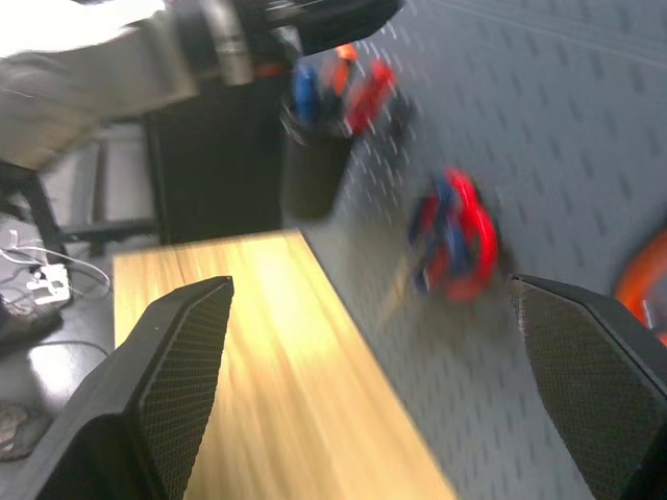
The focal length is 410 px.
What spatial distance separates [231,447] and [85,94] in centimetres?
33.2

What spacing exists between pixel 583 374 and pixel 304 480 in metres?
0.370

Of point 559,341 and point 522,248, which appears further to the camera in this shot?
point 522,248

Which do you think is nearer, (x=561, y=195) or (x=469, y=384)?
(x=561, y=195)

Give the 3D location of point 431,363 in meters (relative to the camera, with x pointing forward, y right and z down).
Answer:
(0.392, 0.099, 0.109)

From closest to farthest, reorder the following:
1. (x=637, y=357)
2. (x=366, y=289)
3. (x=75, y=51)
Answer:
(x=637, y=357) → (x=75, y=51) → (x=366, y=289)

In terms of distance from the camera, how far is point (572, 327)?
0.078 metres

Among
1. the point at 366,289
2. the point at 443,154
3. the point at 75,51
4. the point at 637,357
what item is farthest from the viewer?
the point at 366,289

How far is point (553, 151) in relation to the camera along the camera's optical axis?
24.0 cm

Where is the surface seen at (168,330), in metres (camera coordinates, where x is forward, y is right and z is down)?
(0.071, -0.028, 0.014)

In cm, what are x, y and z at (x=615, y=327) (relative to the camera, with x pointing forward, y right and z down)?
(7.0, 5.0, 1.4)

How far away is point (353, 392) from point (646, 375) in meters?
0.430

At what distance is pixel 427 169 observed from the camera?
0.349 m

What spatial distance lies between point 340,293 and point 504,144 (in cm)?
35.1

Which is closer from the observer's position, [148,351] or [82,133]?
[148,351]

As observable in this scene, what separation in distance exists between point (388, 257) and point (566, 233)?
0.709ft

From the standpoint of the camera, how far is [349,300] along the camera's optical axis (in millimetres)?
553

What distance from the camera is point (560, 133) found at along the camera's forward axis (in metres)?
0.235

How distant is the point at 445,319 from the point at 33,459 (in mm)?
339

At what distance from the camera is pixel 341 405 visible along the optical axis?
1.476 ft

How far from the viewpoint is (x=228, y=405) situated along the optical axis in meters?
0.434

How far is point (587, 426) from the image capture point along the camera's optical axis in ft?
0.247

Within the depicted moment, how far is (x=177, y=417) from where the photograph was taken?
7.0 centimetres
